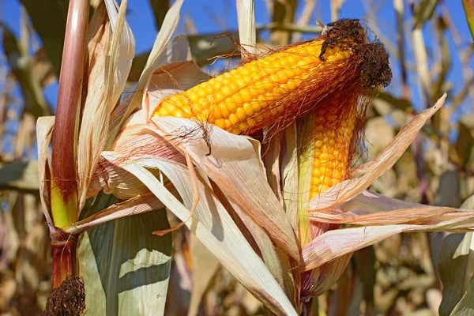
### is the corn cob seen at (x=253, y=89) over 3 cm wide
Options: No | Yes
Yes

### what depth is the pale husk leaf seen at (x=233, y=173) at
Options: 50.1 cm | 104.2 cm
50.1 cm

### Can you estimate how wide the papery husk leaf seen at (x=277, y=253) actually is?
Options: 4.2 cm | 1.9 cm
4.2 cm

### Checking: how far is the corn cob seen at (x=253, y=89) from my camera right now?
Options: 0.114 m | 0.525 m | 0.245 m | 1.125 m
0.525 m

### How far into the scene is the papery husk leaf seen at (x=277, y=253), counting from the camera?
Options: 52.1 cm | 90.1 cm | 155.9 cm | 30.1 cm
52.1 cm

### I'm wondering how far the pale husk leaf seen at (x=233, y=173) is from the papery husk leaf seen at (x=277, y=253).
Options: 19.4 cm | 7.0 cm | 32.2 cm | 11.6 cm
7.0 cm

